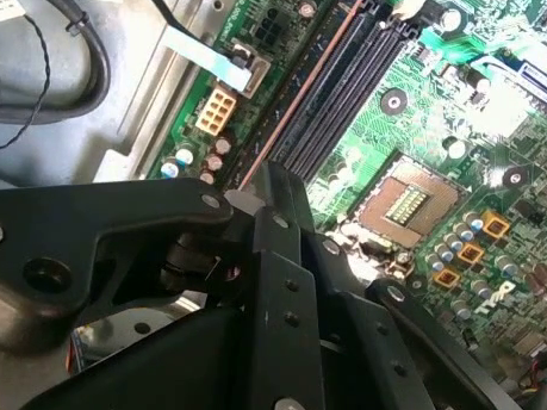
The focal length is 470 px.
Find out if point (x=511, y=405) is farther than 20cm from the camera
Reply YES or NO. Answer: NO
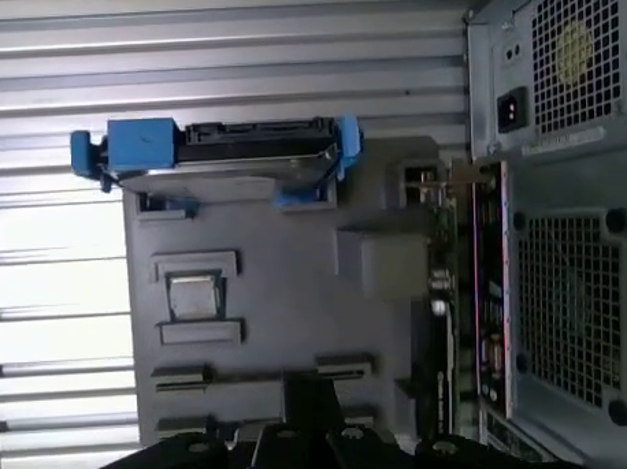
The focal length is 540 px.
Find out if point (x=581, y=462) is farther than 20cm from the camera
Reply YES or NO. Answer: YES
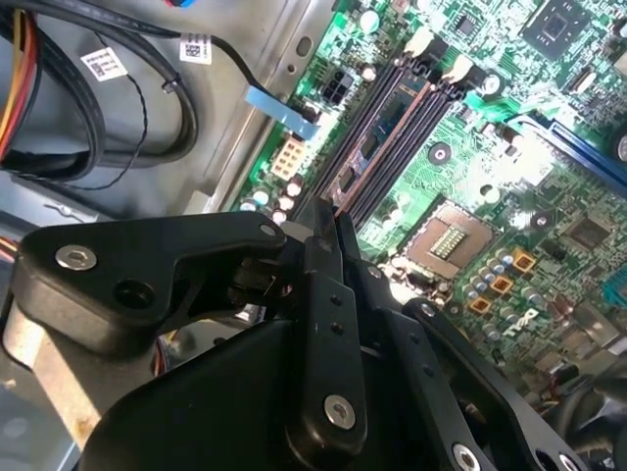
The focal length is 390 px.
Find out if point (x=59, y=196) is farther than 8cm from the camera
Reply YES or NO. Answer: YES
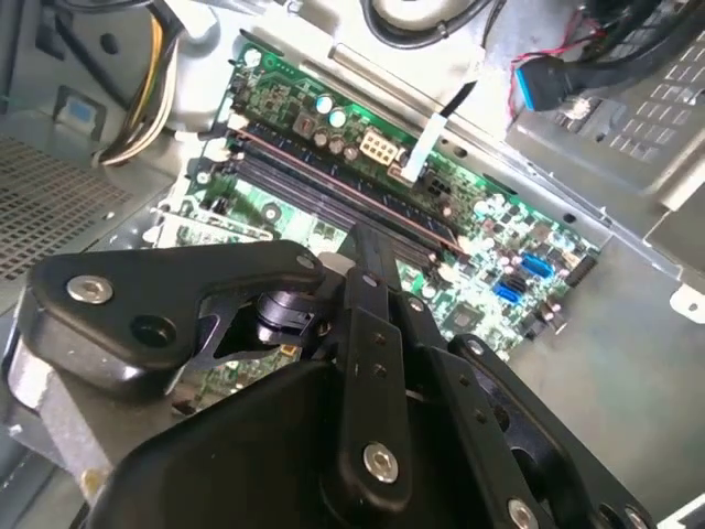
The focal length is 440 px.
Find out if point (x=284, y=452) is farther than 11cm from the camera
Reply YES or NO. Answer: NO
